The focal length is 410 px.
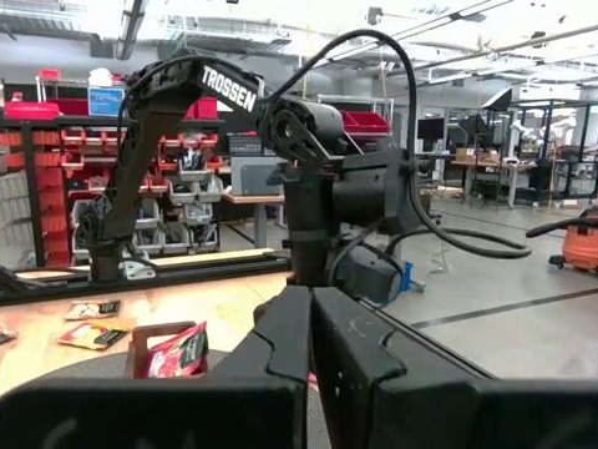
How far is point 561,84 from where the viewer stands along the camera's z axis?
5.39 m

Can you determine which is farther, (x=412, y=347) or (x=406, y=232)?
(x=406, y=232)

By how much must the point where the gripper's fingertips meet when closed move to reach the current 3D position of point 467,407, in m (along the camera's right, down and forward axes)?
(0.013, -0.002, -0.071)

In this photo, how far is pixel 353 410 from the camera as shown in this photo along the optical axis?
2.75 inches

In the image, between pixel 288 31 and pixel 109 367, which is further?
pixel 288 31

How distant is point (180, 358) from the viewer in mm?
391

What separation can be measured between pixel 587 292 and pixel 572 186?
287.1 cm

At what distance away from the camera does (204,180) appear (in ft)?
7.29

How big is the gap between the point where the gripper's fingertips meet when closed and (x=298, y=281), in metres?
0.32

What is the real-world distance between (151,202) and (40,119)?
75.3cm

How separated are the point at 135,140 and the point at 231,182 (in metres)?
1.83

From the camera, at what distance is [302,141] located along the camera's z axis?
37.7cm

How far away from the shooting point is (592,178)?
5.25m

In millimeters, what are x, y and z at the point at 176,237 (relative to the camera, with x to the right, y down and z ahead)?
(-702, 75, 2259)

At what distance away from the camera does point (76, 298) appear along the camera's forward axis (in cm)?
64.4

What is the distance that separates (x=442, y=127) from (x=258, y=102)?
494.0 cm

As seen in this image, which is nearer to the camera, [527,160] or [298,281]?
[298,281]

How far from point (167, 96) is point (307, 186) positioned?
0.25m

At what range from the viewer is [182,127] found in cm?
210.4

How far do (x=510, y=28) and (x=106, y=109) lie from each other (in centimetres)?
484.8

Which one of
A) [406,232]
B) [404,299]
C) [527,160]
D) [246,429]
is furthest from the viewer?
[527,160]

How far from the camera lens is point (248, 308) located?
64.0 centimetres

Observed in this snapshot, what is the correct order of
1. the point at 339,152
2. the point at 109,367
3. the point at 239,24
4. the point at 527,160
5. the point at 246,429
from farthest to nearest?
the point at 527,160
the point at 239,24
the point at 109,367
the point at 339,152
the point at 246,429

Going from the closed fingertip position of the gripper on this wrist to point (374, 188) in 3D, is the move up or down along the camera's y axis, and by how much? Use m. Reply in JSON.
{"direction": "up", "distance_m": 0.050}

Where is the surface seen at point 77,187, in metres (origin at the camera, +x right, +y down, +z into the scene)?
(-1.217, -0.202, 2.129)

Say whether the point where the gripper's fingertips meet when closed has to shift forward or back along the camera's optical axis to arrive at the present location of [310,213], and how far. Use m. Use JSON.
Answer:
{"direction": "forward", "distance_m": 0.286}

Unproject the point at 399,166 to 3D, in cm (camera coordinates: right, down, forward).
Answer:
(8.5, -5.0, 35.5)
